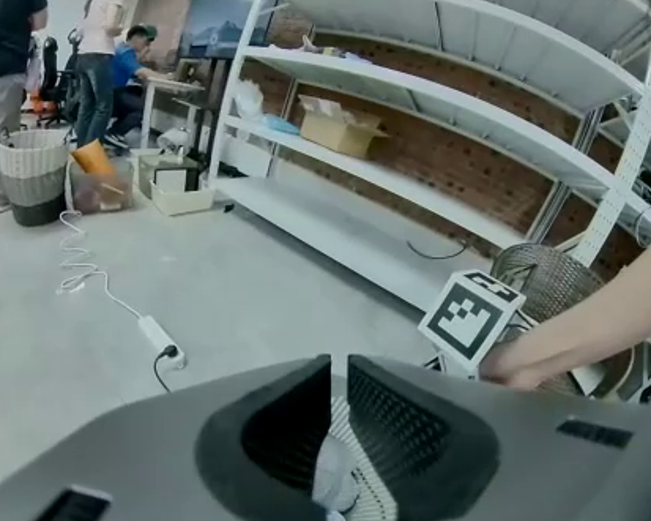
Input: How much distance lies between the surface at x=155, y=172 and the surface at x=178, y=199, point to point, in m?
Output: around 0.236 meters
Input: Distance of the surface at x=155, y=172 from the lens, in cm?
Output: around 121.5 centimeters
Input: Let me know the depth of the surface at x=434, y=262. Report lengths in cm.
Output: around 148.2 centimeters
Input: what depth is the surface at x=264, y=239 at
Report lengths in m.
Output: around 1.425 meters
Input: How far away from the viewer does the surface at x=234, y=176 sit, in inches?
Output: around 85.9 inches
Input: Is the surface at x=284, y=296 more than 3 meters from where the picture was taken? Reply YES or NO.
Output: NO
